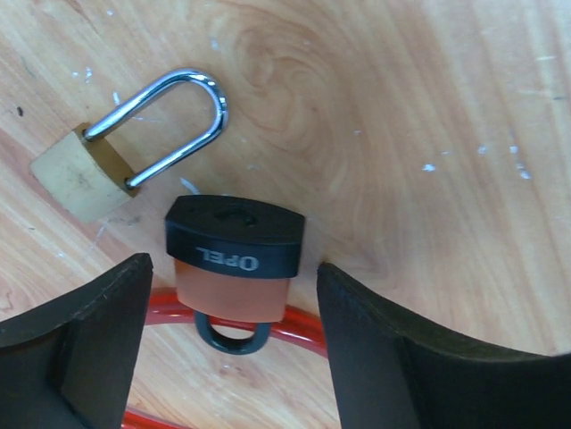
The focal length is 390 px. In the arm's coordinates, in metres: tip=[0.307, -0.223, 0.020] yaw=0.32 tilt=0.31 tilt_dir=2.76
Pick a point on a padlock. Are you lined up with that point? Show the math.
Padlock: at (82, 172)
Spot straight below the gripper: (233, 266)
Gap right in the image ≈ -0.051 m
Gap up in the image ≈ 0.038 m
Image right, in the arm's axes = (cos(yaw), sin(yaw)) = (cos(0.32), sin(0.32)) = (0.949, 0.315)
Image up, in the arm's axes = (-sin(yaw), cos(yaw)) = (-0.315, 0.949)
Move = gap right × image right + gap up × image up = -0.051 × (0.949, 0.315) + 0.038 × (-0.315, 0.949) = (-0.060, 0.020) m
Goal = tip + move = (0.307, -0.223) + (-0.060, 0.020) = (0.247, -0.203) m
Length of the move = √((-0.060)² + 0.020²) = 0.063 m
Lined up (within 0.02 m)? 0.063 ≥ 0.02, so no
